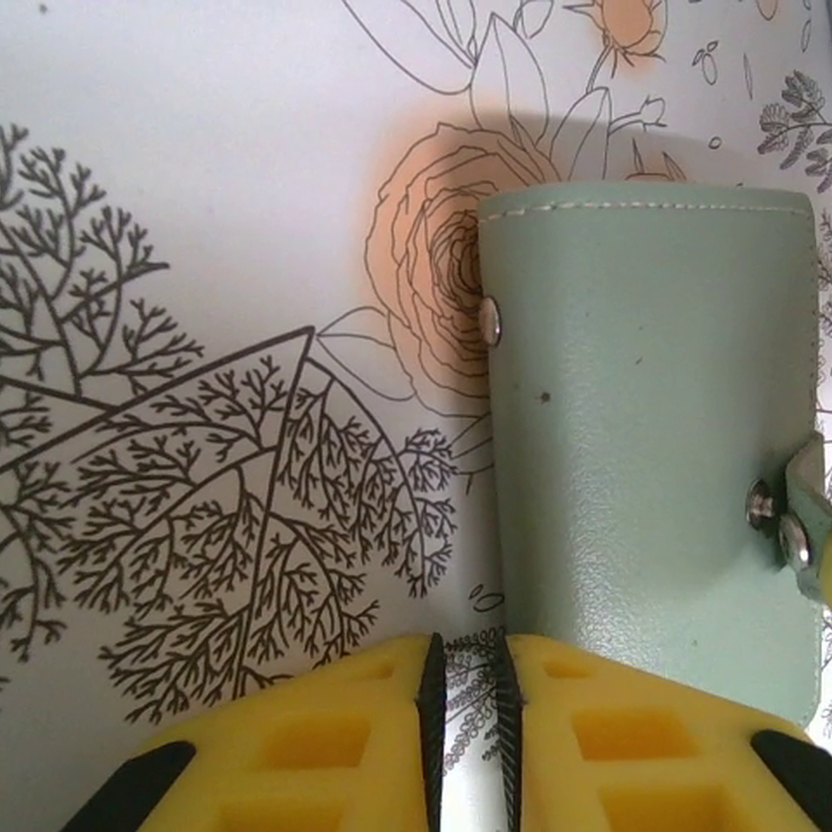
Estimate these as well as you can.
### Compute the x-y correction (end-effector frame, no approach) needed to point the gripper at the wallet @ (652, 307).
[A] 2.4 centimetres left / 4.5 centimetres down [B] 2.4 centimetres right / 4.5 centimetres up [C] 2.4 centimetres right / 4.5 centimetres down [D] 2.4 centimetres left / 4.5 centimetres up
B

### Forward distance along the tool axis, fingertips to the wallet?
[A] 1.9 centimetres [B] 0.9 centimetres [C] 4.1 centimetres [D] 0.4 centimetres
A

